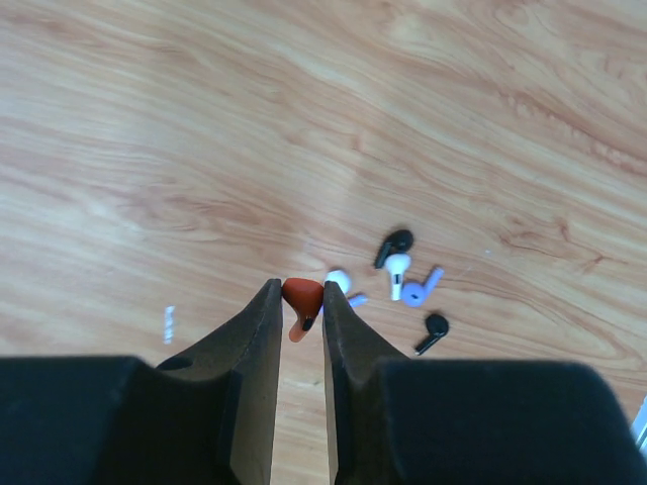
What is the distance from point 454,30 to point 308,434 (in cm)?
28.7

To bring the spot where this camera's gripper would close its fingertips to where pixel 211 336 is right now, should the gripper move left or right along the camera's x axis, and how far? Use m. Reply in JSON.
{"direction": "left", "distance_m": 0.019}

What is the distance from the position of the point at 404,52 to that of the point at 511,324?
20.3 centimetres

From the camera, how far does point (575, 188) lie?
0.270m

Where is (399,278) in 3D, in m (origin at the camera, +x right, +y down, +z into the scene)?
(0.051, 0.025, 0.256)

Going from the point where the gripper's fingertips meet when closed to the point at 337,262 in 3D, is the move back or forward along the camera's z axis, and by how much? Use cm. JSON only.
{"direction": "forward", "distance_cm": 10.9}

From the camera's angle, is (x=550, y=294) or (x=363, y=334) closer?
(x=363, y=334)

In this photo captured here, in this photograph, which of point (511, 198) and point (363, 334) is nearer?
point (363, 334)

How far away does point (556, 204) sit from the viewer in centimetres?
27.1

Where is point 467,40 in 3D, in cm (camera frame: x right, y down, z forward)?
(9.0, -12.2, 23.8)

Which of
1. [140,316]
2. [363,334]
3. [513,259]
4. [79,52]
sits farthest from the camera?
[513,259]

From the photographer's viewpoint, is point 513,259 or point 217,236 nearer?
point 217,236

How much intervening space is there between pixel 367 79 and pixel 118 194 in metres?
0.163

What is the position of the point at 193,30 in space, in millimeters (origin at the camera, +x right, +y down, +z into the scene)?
(-71, -117, 217)

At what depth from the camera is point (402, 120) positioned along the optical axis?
0.799ft

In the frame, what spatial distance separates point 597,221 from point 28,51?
1.220 ft

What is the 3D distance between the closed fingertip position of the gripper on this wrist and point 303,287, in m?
0.005

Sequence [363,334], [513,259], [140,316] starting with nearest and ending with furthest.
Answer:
[363,334]
[140,316]
[513,259]

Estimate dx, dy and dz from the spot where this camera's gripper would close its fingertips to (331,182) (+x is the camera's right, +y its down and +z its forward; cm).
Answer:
(1.3, -5.6, 9.7)

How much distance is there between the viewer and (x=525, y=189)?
10.43 inches

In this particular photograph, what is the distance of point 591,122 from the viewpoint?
26.1cm

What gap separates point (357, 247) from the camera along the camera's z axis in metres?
0.258

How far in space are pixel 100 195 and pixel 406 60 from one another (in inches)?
7.85

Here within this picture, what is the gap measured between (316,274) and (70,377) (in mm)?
226

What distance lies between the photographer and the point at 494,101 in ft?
0.816

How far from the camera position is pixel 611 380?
31.1 centimetres

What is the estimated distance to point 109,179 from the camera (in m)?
0.228
